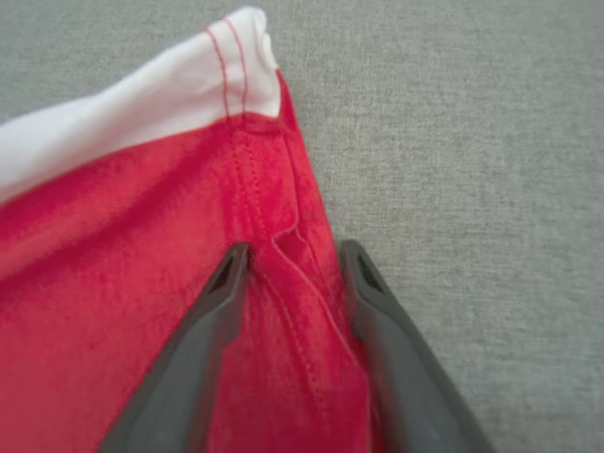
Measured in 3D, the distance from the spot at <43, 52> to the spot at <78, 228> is 87 millimeters.
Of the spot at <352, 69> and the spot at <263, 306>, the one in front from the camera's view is the spot at <263, 306>.
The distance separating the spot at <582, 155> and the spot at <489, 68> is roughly 44 millimeters.
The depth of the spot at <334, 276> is 94 millimeters.
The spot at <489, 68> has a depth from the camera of 117 millimeters.
